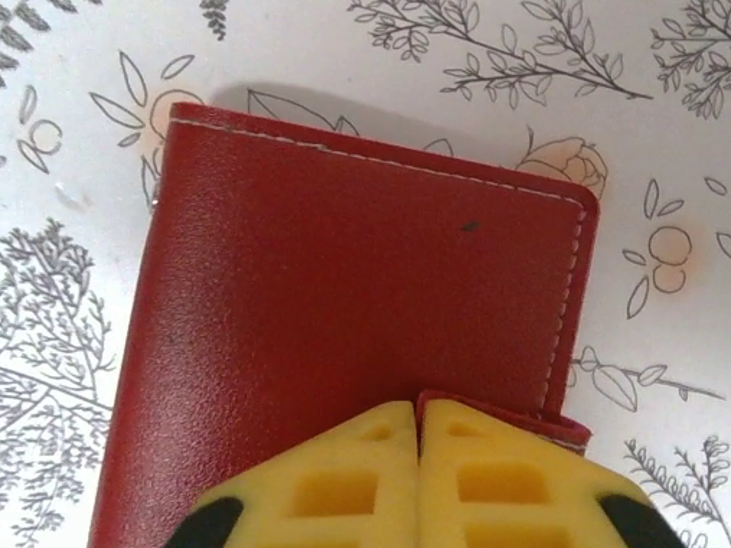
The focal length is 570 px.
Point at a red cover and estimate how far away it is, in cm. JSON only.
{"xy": [329, 276], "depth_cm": 9.9}
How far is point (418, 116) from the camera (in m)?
0.107
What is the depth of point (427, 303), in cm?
10.0
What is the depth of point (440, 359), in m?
0.101
